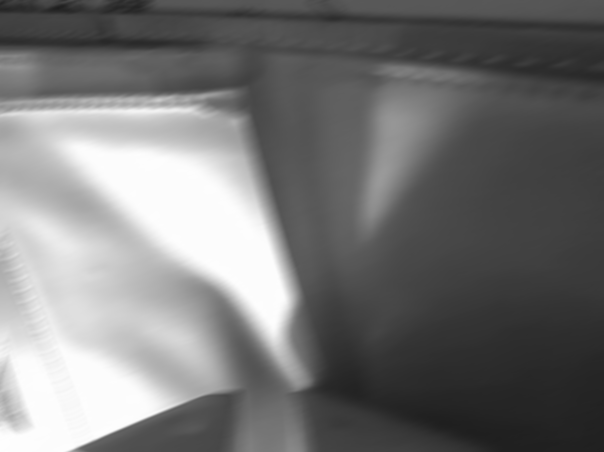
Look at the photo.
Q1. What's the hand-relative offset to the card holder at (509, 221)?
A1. Shift 0.025 m right, 0.041 m up and 0.013 m back.

